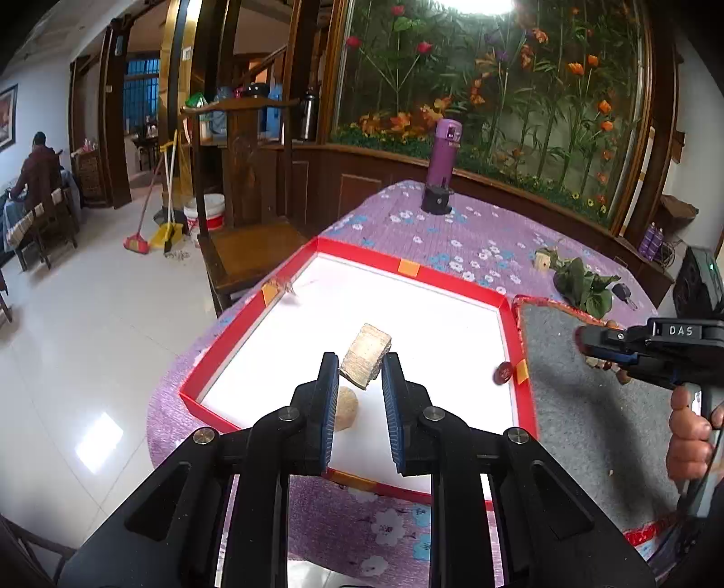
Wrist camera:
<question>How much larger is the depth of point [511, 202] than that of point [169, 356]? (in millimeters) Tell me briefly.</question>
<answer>Behind point [169, 356], at a greater camera distance, sits point [511, 202], by 195 mm.</answer>
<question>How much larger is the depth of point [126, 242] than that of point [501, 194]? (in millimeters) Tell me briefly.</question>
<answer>Behind point [501, 194], at a greater camera distance, sits point [126, 242], by 383 mm.</answer>
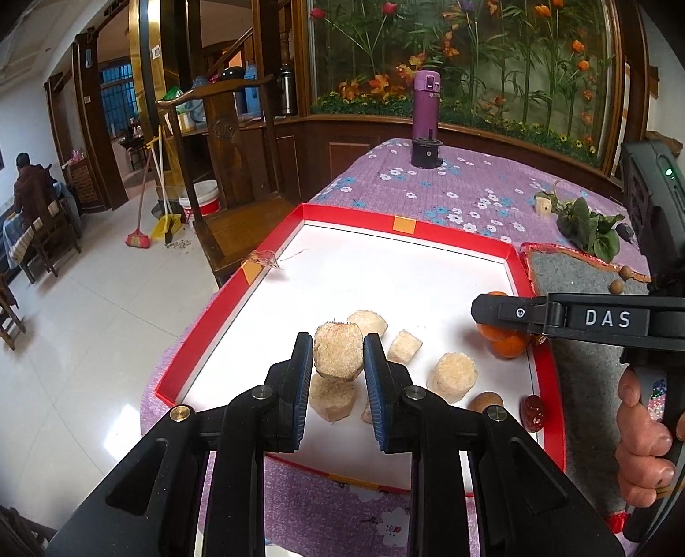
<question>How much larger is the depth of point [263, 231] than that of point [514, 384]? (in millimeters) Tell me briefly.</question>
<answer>Behind point [514, 384], at a greater camera distance, sits point [263, 231], by 697 mm.</answer>
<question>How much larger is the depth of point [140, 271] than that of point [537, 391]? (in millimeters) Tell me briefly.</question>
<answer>Behind point [537, 391], at a greater camera distance, sits point [140, 271], by 1341 mm.</answer>
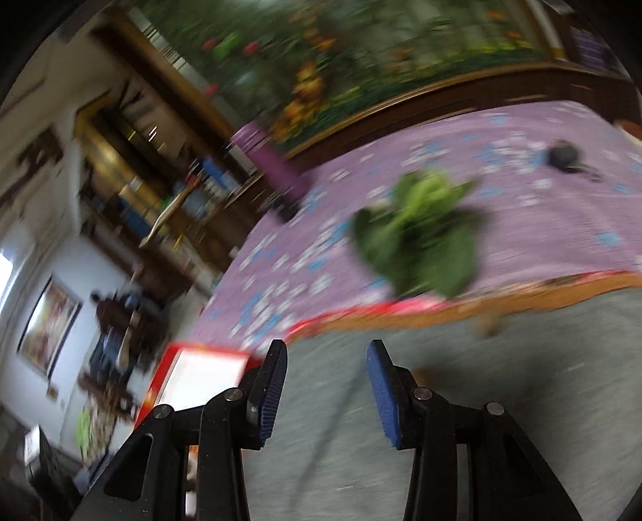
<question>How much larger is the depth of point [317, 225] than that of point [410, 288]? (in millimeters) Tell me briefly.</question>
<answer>Behind point [410, 288], at a greater camera distance, sits point [317, 225], by 218 mm.</answer>
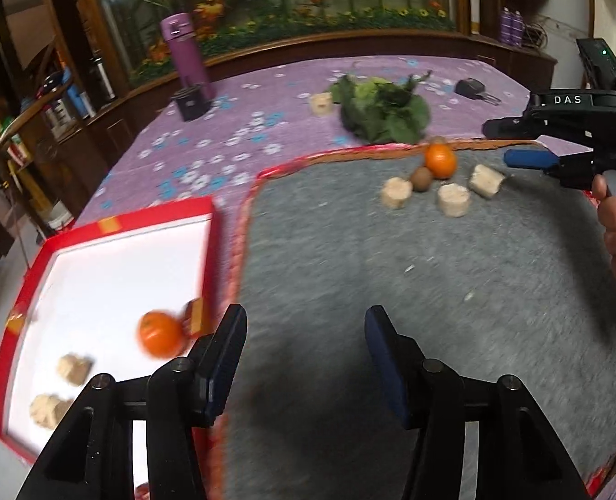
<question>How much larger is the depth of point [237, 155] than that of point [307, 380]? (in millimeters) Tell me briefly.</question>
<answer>Behind point [307, 380], at a greater camera distance, sits point [237, 155], by 191 mm.</answer>
